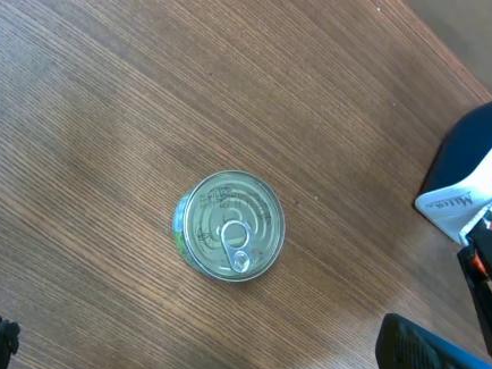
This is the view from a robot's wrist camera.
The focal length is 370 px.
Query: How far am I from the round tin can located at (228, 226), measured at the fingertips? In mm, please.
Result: 159mm
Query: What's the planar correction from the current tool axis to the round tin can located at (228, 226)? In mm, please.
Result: right: 24mm, then down: 51mm
